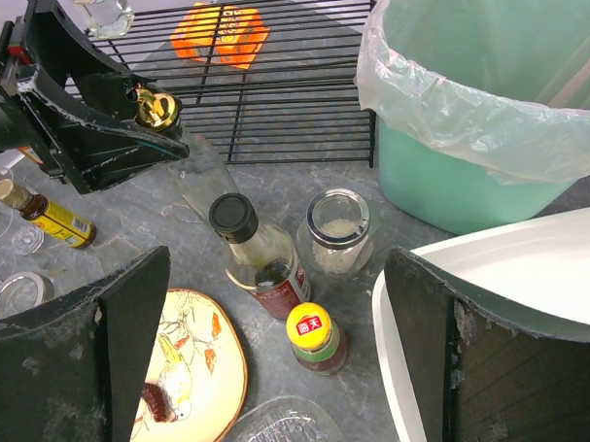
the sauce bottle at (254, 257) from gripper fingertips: 151 millimeters
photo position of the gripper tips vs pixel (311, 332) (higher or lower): higher
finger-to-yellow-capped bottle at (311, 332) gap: 146 millimeters
